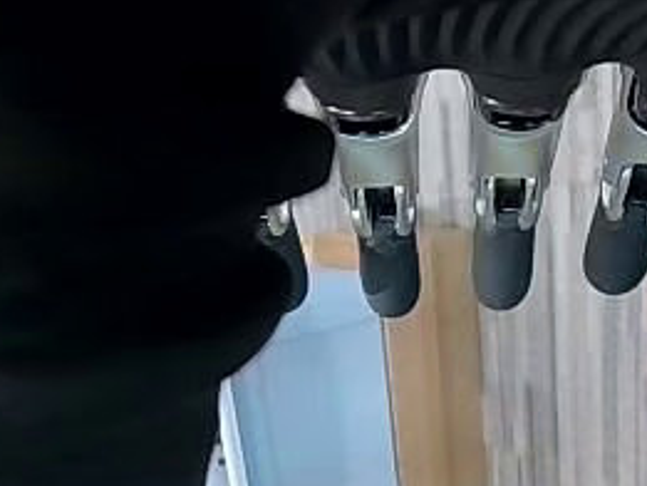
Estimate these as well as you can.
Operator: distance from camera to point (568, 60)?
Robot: approximately 0.088 meters
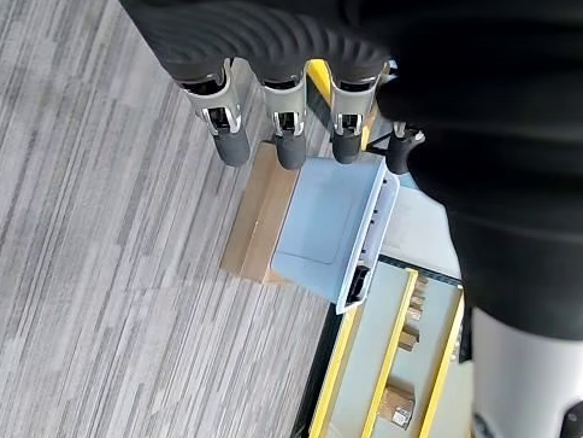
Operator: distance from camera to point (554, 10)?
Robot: approximately 0.042 meters
